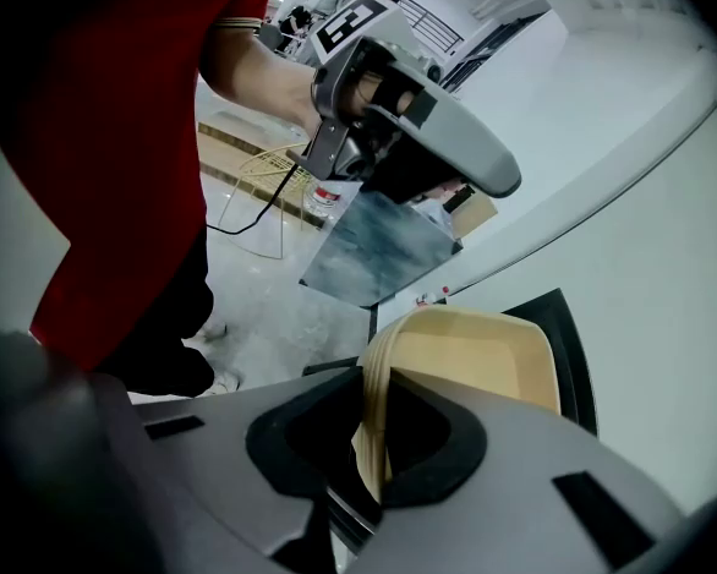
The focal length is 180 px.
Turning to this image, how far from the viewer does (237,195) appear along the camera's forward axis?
3.836 feet

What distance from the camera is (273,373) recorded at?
0.890m

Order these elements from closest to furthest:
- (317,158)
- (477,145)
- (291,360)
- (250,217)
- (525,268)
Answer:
(477,145)
(317,158)
(525,268)
(291,360)
(250,217)

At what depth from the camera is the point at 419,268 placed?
3.014 feet

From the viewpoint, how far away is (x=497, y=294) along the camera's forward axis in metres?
0.774

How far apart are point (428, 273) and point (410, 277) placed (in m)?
0.103

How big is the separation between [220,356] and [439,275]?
1203 millimetres

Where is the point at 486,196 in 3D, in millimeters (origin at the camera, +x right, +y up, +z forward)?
(626, 443, 726)

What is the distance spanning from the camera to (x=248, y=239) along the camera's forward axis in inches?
43.63

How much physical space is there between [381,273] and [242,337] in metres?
0.813

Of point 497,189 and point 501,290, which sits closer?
point 497,189

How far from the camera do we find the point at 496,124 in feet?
2.561

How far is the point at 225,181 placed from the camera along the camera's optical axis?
1150mm

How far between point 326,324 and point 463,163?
1.153 metres

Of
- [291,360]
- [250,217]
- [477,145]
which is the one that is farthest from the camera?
[250,217]

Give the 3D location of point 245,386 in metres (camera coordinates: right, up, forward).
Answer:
(-0.565, -0.495, 0.794)

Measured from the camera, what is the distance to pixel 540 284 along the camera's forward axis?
587 millimetres

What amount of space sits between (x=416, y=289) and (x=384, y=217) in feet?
1.772

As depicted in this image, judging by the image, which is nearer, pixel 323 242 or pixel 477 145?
pixel 477 145

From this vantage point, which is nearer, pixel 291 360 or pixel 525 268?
pixel 525 268

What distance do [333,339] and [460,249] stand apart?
89.2cm

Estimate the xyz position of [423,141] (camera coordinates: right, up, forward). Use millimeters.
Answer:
(38, 87, 88)

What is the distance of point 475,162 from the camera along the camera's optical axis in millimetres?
80
